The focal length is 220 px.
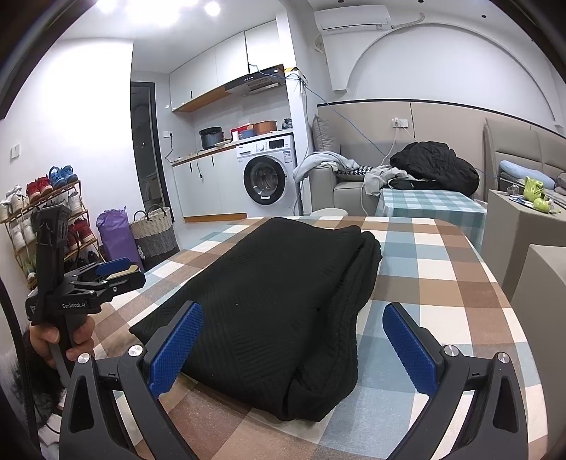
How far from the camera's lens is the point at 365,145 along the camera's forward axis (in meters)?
2.087

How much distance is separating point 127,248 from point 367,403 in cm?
167.0

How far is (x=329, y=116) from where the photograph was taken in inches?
83.41

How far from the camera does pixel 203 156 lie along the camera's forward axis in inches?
89.45

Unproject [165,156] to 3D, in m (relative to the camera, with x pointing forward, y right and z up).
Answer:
(2.333, -1.667, 1.149)

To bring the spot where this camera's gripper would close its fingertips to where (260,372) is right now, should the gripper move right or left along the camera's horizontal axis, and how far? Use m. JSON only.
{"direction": "left", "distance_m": 0.024}

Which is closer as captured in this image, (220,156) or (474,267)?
(474,267)

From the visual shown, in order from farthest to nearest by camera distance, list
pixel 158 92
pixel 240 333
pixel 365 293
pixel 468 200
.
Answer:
pixel 158 92
pixel 468 200
pixel 365 293
pixel 240 333

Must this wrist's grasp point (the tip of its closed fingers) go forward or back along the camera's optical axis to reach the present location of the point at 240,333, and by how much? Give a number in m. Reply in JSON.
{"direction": "forward", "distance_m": 0.061}

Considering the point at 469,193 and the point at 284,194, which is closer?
the point at 469,193

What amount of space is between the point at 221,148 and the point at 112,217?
1453 mm

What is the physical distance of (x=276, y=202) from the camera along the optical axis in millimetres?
2172

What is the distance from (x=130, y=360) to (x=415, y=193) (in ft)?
5.185

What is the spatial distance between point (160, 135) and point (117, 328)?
2.855 meters

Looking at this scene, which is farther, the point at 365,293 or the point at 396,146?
the point at 396,146

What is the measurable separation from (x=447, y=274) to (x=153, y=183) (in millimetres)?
3086

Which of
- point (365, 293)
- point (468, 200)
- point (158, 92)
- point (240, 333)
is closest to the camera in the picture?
point (240, 333)

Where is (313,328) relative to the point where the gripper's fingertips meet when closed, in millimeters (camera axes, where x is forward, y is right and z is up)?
(64, 20, -45)

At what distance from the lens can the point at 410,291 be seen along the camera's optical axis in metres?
0.260

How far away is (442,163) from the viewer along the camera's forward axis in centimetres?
131.1

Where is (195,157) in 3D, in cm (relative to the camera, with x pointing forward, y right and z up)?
(231.7, -116.8, 104.9)

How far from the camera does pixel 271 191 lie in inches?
83.13

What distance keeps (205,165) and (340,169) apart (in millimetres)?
1564

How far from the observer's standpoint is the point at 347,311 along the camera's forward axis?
0.210 meters

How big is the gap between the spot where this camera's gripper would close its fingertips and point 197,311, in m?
0.057

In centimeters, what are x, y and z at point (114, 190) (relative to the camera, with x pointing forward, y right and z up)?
(131.2, -148.2, 43.7)

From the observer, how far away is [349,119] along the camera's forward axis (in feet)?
6.796
